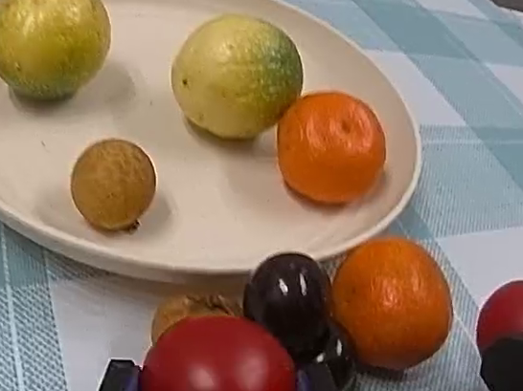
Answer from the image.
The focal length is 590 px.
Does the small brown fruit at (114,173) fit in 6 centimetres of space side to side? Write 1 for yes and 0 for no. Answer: 1
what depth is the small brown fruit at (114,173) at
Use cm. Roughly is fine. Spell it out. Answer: Eighteen centimetres.
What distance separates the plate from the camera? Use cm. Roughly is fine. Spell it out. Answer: Twenty-one centimetres.
